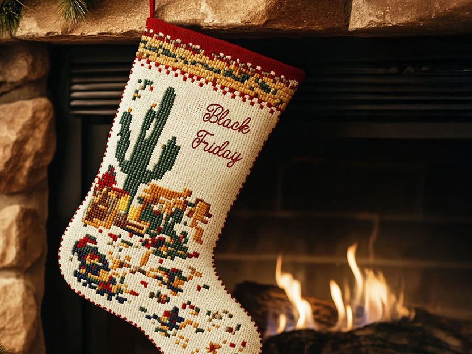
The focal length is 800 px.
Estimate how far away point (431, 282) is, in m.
1.167
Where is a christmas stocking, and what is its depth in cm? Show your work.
Location: (178, 198)
Endpoints: (161, 352), (198, 34)
Size in pixels = √((198 − 161)² + (352 − 34)²) = 320 px
Real size ≈ 39.0 cm
Depth = focal length × real size / size in pixels = 800 × 39.0 / 320 = 97.5 cm
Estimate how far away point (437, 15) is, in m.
0.939
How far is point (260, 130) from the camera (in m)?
0.963
